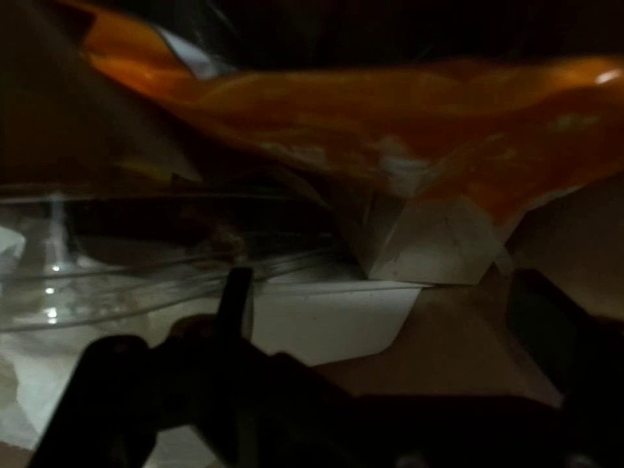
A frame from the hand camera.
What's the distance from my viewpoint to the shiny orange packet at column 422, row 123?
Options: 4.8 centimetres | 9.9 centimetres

9.9 centimetres

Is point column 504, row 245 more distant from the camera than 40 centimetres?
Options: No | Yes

No

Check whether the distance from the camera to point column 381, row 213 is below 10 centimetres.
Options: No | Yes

No

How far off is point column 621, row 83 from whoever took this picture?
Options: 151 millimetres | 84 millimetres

84 millimetres

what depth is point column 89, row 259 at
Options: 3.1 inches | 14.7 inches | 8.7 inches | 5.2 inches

5.2 inches

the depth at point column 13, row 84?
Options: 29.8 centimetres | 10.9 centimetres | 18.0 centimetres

18.0 centimetres

